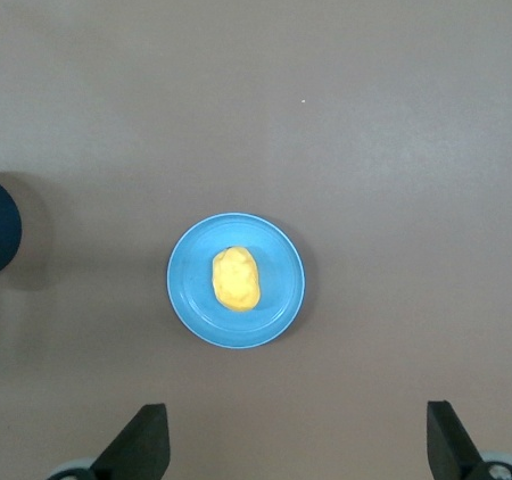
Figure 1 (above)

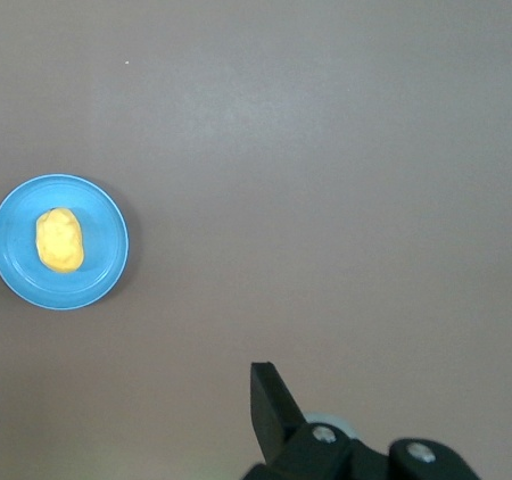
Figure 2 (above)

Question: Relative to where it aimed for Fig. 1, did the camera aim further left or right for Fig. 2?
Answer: right

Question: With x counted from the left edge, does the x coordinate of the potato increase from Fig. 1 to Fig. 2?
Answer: no

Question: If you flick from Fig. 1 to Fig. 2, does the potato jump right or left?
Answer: left

